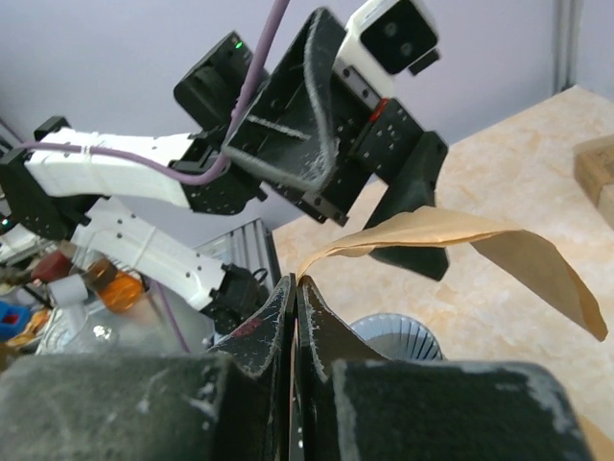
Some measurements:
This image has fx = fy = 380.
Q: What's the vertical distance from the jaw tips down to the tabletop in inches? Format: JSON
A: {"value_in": 15.4}
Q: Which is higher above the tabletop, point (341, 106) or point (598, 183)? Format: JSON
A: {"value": "point (341, 106)"}
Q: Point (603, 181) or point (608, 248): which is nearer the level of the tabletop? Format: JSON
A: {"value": "point (608, 248)"}
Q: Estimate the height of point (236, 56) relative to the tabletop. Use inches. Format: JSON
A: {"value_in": 16.9}
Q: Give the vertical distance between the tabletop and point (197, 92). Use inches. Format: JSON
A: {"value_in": 16.5}
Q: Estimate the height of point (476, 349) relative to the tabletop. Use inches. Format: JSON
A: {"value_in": 0.0}
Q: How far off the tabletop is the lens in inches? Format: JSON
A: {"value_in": 19.7}
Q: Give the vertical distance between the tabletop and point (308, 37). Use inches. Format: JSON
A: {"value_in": 17.3}
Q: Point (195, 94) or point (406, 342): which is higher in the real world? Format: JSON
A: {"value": "point (195, 94)"}
